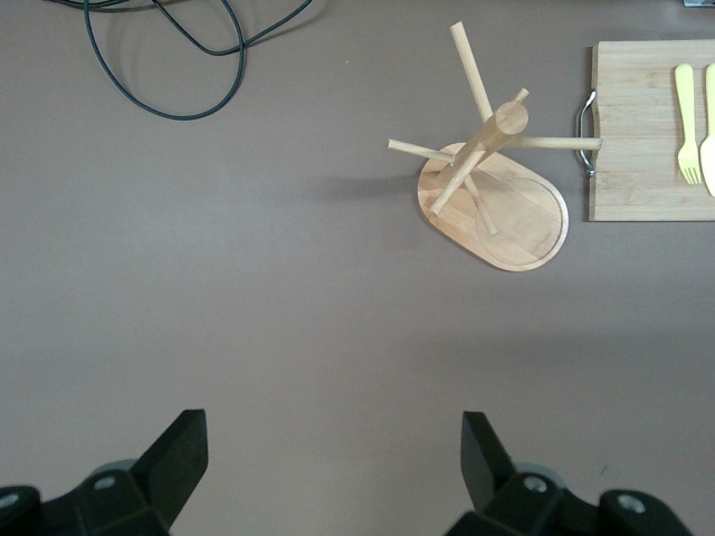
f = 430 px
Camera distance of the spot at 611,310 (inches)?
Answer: 23.9
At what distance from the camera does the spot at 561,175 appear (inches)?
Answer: 23.6
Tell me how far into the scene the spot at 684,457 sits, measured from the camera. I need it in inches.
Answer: 24.2
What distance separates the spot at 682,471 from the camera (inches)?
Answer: 24.2
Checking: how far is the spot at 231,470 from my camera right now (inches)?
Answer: 24.9
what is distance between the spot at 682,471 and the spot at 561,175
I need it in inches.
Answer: 18.0
